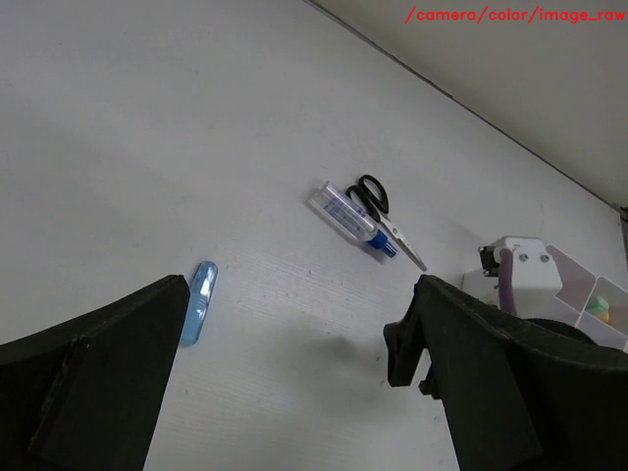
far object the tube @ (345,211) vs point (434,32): point (434,32)
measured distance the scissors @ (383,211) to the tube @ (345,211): 7.6 centimeters
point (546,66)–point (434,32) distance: 19.2 centimeters
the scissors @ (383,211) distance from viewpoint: 52.9 centimeters
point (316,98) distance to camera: 54.5 centimeters
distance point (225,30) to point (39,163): 29.2 centimeters
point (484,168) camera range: 67.3 centimeters
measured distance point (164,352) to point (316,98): 48.4 centimeters
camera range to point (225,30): 51.0 centimeters
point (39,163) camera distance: 36.1 centimeters
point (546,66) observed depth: 62.5 centimeters
